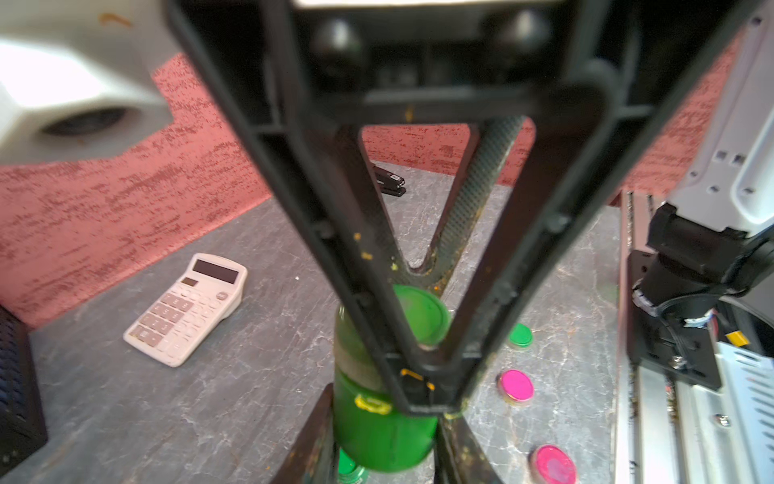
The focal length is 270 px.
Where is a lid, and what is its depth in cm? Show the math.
Location: (552, 464)
Opposite edges: (532, 464), (574, 464)
Span in the image = 574 - 532 = 42 px
Actual span ≈ 3.4 cm
Distance from the camera = focal length · actual span / span in the image = 270 · 3.4 / 42 = 21.9 cm
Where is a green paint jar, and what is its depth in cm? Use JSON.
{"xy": [385, 439], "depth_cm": 6.7}
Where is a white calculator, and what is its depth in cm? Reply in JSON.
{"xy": [202, 298], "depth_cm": 40.0}
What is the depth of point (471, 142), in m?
0.085
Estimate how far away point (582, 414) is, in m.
0.269
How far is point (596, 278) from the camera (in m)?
0.403
